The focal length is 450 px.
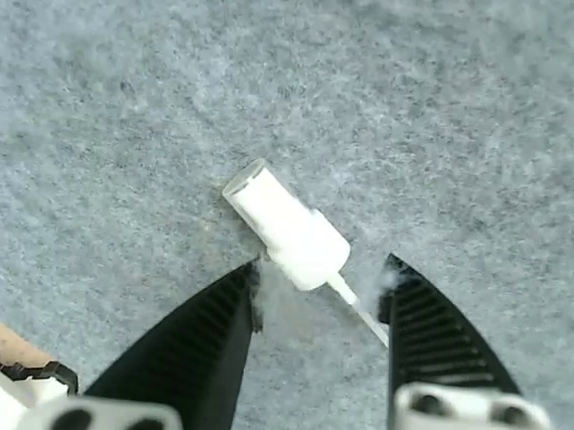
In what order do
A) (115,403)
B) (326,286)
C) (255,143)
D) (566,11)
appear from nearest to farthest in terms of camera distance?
(115,403) < (566,11) < (255,143) < (326,286)

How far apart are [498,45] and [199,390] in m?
0.116

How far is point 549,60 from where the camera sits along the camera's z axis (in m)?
0.126

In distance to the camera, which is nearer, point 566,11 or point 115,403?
point 115,403

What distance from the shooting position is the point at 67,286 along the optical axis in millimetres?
192

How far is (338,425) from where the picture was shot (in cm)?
22.0

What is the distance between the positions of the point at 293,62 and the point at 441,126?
0.049m

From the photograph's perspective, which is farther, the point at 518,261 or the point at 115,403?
the point at 518,261

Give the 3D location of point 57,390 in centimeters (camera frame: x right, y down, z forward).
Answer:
(-11.3, 8.7, 22.5)

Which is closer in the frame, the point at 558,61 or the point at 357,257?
the point at 558,61

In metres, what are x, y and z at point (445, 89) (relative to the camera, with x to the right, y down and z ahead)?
(0.046, -0.037, 0.133)

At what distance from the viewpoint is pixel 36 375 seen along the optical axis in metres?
0.225

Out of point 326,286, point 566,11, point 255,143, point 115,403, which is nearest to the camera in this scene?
point 115,403

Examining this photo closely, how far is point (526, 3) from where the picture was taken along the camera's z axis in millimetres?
120

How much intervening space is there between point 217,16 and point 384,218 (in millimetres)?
84

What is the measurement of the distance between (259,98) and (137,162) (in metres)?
0.050

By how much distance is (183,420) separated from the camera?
80 mm

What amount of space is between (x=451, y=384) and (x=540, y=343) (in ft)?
0.401

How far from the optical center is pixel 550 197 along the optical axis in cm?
14.7

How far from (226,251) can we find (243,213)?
24 millimetres

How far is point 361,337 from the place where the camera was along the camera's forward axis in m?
0.189

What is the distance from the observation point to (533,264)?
0.161m

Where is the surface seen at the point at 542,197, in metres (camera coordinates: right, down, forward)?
(0.081, -0.005, 0.148)
